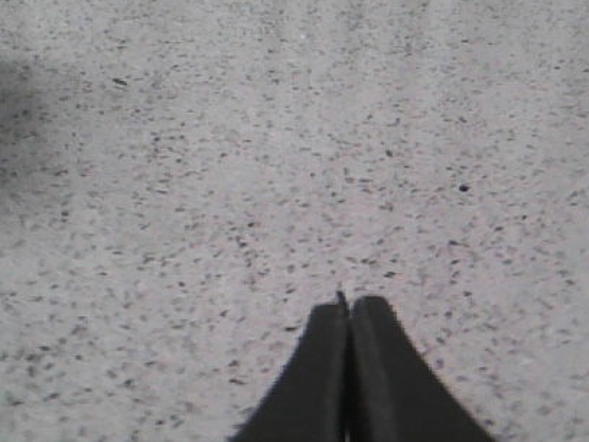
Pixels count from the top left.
Q: How far into the scene is the surface at (127,299), counting from the camera? Roughly is fine.
A: 0.18 meters
Q: Work out how far the surface at (160,103) is from the camera's viewpoint. Roughly is fine.
A: 0.25 meters
Q: Which is the closer of the two, the surface at (390,214) or the surface at (465,397)?
A: the surface at (465,397)
Q: If you measured from the camera, how much farther would the surface at (243,78) be than the surface at (313,276)? Roughly is fine.
A: 0.07 meters
Q: For this image, determine the depth of the surface at (65,428). Roughly is fine.
A: 0.15 meters
Q: Checking: how far is the surface at (243,78) from the surface at (390,214)? Roughly is fine.
A: 0.09 meters
